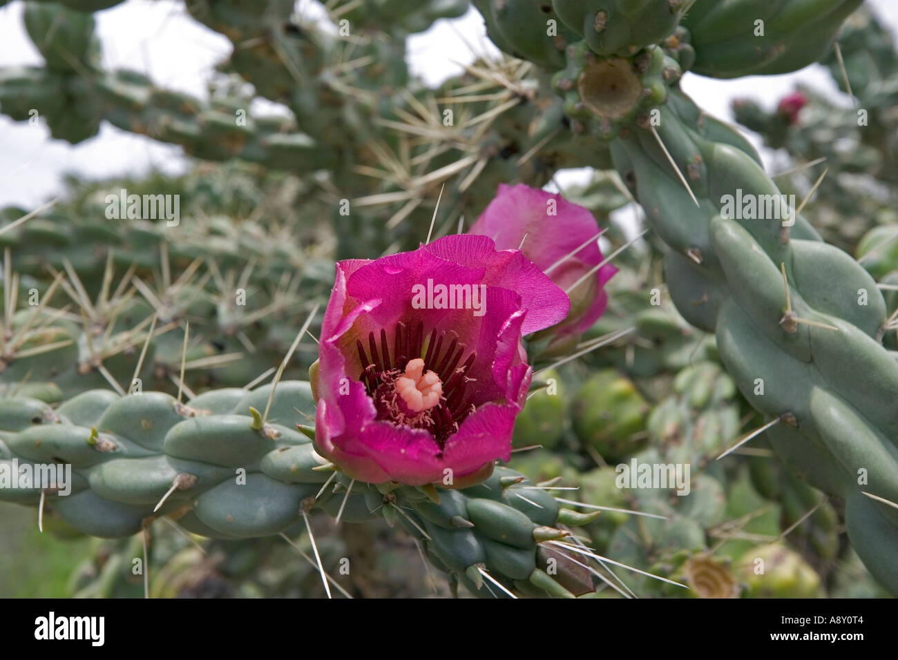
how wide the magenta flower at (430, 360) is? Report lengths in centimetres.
5.9 cm
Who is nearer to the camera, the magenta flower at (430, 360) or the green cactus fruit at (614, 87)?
the magenta flower
